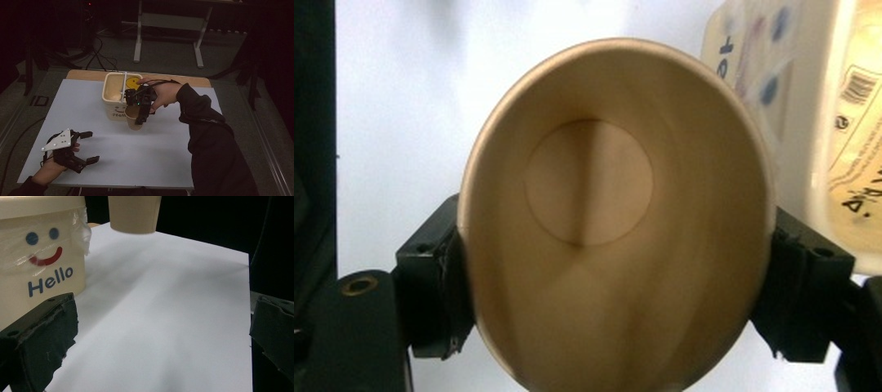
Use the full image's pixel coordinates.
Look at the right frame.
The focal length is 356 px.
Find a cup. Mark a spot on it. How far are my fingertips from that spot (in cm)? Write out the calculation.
Where the fingertips would meet: at (595, 216), depth ~ 11.2 cm
Cup: at (614, 246), depth ~ 13.6 cm
Ahead = object depth - fingertip depth = 13.6 - 11.2 = 2.4 cm
Right of the fingertips ~ 0.9 cm
Down from the fingertips ~ 1.3 cm
Straight-line distance = sqrt(ahead**2 + right**2 + down**2) = sqrt(2.4**2 + 0.9**2 + 1.3**2) = 2.9 cm
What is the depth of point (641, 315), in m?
0.09
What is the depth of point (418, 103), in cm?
26.3
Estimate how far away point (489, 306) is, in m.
0.07
